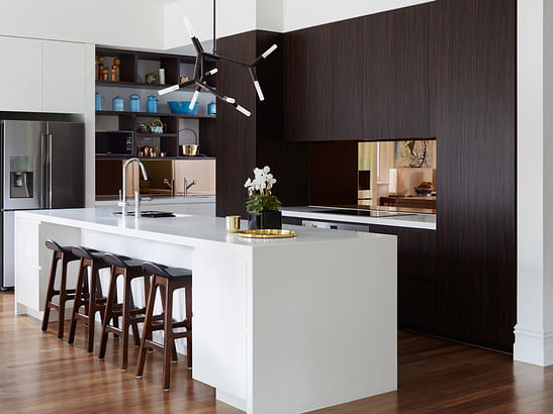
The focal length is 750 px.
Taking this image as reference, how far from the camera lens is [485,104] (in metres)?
5.00

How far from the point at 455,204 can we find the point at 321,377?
190 cm

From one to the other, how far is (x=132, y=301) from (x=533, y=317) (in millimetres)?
2786

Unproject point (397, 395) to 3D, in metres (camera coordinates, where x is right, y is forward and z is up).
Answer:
(0.66, 4.08, -1.03)

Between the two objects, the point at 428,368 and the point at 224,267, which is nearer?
the point at 224,267

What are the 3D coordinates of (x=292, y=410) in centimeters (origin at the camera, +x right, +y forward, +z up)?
(8, 376, -103)

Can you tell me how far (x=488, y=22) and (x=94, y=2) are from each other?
4431 millimetres

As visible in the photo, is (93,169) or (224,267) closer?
(224,267)

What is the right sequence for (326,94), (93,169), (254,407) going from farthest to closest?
(93,169) > (326,94) > (254,407)

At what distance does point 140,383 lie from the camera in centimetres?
429

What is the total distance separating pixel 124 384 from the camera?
4.26 m

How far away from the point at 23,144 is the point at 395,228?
384 cm

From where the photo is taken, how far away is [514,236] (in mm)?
4847

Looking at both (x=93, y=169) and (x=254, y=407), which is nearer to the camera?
(x=254, y=407)

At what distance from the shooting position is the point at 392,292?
13.6 feet

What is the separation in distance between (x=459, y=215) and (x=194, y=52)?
178 inches

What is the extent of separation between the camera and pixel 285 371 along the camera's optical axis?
12.3ft

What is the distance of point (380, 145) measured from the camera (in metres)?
7.63

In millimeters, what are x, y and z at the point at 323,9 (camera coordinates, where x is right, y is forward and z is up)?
(405, 6524, 1723)

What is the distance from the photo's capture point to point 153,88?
8.84 metres

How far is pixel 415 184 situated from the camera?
25.4ft

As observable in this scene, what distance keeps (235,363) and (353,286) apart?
751mm

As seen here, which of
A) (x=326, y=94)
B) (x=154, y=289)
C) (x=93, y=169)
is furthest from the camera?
(x=93, y=169)
